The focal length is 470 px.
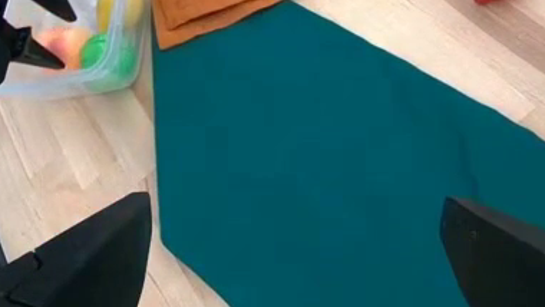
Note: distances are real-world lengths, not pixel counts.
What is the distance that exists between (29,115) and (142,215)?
1.476 feet

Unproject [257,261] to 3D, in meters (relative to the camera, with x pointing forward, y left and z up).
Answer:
(0.352, 0.012, -0.081)

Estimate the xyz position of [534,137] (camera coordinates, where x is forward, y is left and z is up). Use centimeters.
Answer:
(31.8, -17.4, 1.1)

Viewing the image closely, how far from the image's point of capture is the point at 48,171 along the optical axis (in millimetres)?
450

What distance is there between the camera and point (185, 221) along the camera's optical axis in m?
0.379

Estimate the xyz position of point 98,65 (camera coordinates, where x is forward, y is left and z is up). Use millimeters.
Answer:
(377, 145, 73)

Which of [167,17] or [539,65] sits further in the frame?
[167,17]

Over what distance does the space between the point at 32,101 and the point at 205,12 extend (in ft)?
0.713

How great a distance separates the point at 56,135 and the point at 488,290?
0.451 metres

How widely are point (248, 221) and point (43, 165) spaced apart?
231mm

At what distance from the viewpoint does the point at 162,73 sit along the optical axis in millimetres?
431

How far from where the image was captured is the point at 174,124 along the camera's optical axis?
41.1 cm

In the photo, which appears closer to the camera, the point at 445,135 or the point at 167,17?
the point at 445,135

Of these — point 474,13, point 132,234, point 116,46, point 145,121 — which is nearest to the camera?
point 132,234

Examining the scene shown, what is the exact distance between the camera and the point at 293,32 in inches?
15.81

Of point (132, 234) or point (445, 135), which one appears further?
point (445, 135)

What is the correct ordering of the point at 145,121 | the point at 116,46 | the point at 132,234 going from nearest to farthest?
the point at 132,234 → the point at 116,46 → the point at 145,121

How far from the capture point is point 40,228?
43.2 cm

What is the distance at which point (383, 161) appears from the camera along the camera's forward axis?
1.127ft

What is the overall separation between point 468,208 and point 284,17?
0.334 metres

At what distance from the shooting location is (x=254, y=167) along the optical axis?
375mm

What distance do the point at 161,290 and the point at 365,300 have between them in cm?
16.0

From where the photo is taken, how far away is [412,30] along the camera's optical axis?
370 millimetres
